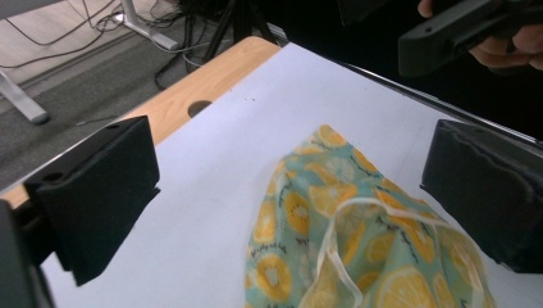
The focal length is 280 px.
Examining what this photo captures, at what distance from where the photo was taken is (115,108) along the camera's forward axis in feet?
4.165

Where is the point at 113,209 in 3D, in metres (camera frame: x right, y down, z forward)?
(-0.040, 0.014, 0.070)

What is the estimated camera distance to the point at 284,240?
0.907ft

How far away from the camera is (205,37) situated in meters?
1.657

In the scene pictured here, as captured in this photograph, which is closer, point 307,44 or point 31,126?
point 31,126

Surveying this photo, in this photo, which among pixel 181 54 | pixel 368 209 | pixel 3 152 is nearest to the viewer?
pixel 368 209

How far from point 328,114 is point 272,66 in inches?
6.04

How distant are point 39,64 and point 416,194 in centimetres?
175.5

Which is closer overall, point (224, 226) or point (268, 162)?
point (224, 226)

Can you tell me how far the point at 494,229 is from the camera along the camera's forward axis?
0.065 m

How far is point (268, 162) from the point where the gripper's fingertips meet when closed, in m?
0.284

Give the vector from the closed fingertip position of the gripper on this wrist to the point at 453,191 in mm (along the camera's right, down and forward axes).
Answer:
(45, 15, -32)

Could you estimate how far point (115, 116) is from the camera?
1242 mm

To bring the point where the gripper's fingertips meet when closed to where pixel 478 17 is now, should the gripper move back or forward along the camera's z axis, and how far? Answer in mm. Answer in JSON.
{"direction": "forward", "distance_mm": 46}

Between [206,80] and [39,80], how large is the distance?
130.2cm

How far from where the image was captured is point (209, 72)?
52.9 centimetres

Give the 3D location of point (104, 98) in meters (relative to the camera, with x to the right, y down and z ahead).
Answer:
(-0.786, -0.262, 1.298)

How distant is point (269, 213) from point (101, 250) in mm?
251

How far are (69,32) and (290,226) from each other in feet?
6.201

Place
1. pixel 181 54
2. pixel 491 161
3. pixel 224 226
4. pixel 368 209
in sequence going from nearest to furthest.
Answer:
pixel 491 161 < pixel 368 209 < pixel 224 226 < pixel 181 54

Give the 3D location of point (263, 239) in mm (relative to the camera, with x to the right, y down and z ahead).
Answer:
(-9, 89, 291)

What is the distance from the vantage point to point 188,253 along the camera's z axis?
0.306 m

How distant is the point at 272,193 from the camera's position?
0.331m

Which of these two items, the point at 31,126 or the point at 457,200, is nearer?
the point at 457,200

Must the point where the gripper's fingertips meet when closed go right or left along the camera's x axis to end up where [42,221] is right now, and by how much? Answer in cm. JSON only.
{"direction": "left", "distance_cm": 5.0}

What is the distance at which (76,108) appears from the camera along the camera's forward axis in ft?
4.082

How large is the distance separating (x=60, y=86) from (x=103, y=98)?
0.725 ft
